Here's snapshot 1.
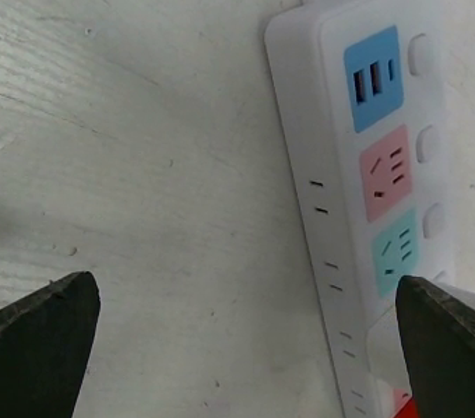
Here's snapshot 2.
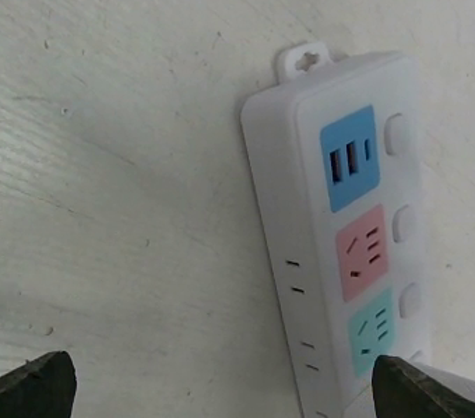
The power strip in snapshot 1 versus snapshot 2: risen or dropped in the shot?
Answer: risen
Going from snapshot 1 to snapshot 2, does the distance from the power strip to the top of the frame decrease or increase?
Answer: increase
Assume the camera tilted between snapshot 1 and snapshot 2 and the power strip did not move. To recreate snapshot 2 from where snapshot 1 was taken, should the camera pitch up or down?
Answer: up
